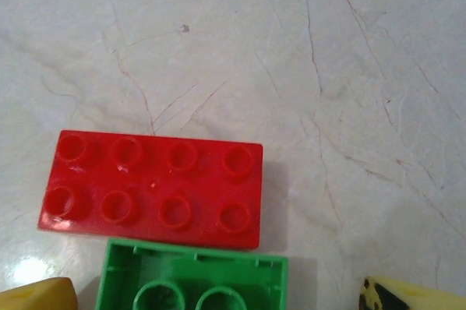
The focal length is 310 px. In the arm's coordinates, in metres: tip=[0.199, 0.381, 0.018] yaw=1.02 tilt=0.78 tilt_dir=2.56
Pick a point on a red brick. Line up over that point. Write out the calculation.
Red brick: at (155, 189)
Spot straight below the gripper: (217, 294)
Error right in the picture ≈ -0.018 m
Error up in the picture ≈ 0.029 m
Picture right, in the arm's axes = (cos(yaw), sin(yaw)) = (cos(1.02), sin(1.02)) = (0.523, 0.852)
Picture up, in the arm's axes = (-sin(yaw), cos(yaw)) = (-0.852, 0.523)
Move = error right × picture right + error up × picture up = -0.018 × (0.523, 0.852) + 0.029 × (-0.852, 0.523) = (-0.034, 0.000) m
Target = tip + move = (0.199, 0.381) + (-0.034, 0.000) = (0.165, 0.381) m
Length of the move = √((-0.034)² + 0.000²) = 0.034 m
Already lined up (within 0.02 m)? 0.034 ≥ 0.02, so no
